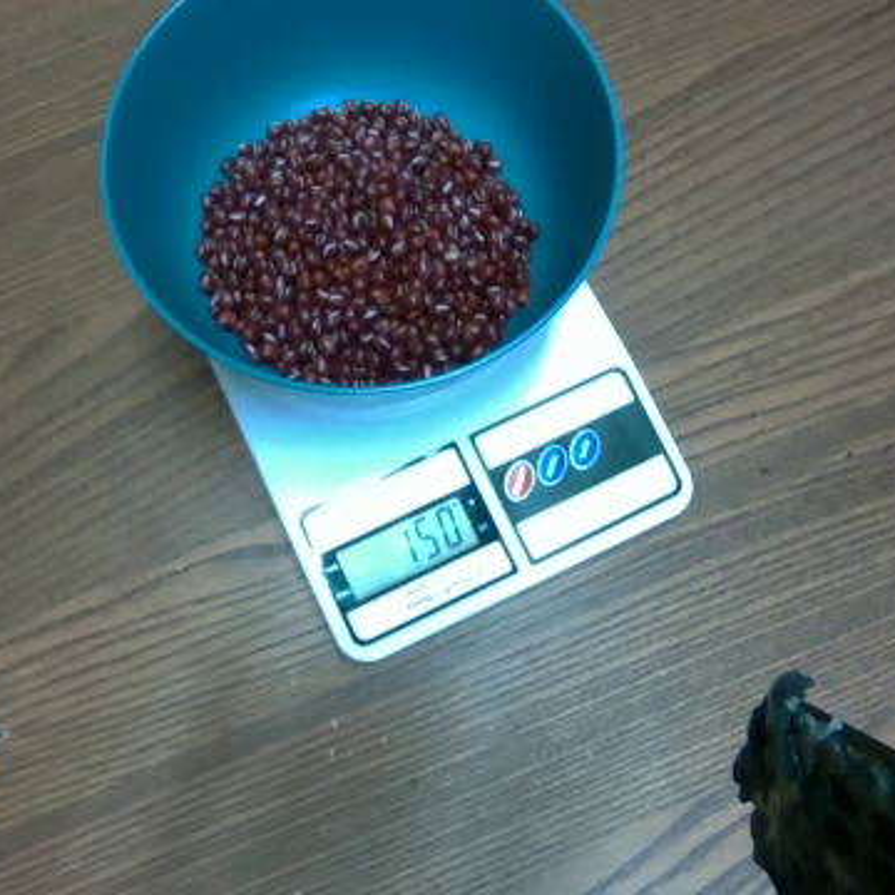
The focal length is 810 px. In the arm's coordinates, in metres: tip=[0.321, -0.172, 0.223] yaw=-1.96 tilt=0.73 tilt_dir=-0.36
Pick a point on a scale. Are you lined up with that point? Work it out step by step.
Scale: at (456, 488)
Where the gripper would land if it went straight down: (383, 693)
Error right in the image ~ 0.028 m
Error up in the image ~ 0.077 m
Image right, in the arm's axes = (cos(yaw), sin(yaw)) = (cos(-1.96), sin(-1.96)) = (-0.379, -0.925)
Image up, in the arm's axes = (-sin(yaw), cos(yaw)) = (0.925, -0.379)
Move = error right * image right + error up * image up = 0.028 * (-0.379, -0.925) + 0.077 * (0.925, -0.379) = (0.061, -0.055) m
New position = tip + move = (0.321, -0.172) + (0.061, -0.055) = (0.382, -0.227) m
Length of the move = sqrt(0.061**2 + (-0.055)**2) = 0.082 m
Lined up (within 0.02 m)? 0.082 >= 0.02, so no
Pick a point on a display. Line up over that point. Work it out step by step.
Display: at (428, 538)
Where the gripper would land if it went straight down: (383, 693)
Error right in the image ~ 0.017 m
Error up in the image ~ 0.058 m
Image right, in the arm's axes = (cos(yaw), sin(yaw)) = (cos(-1.96), sin(-1.96)) = (-0.379, -0.925)
Image up, in the arm's axes = (-sin(yaw), cos(yaw)) = (0.925, -0.379)
Move = error right * image right + error up * image up = 0.017 * (-0.379, -0.925) + 0.058 * (0.925, -0.379) = (0.047, -0.038) m
New position = tip + move = (0.321, -0.172) + (0.047, -0.038) = (0.368, -0.210) m
Length of the move = sqrt(0.047**2 + (-0.038)**2) = 0.060 m
Lined up already (within 0.02 m)? 0.060 >= 0.02, so no
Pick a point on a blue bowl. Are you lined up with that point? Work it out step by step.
Blue bowl: at (239, 63)
Where the gripper would land if it went straight down: (383, 693)
Error right in the image ~ -0.055 m
Error up in the image ~ 0.228 m
Image right, in the arm's axes = (cos(yaw), sin(yaw)) = (cos(-1.96), sin(-1.96)) = (-0.379, -0.925)
Image up, in the arm's axes = (-sin(yaw), cos(yaw)) = (0.925, -0.379)
Move = error right * image right + error up * image up = -0.055 * (-0.379, -0.925) + 0.228 * (0.925, -0.379) = (0.232, -0.036) m
New position = tip + move = (0.321, -0.172) + (0.232, -0.036) = (0.553, -0.208) m
Length of the move = sqrt(0.232**2 + (-0.036)**2) = 0.235 m
Lined up (within 0.02 m)? 0.235 >= 0.02, so no
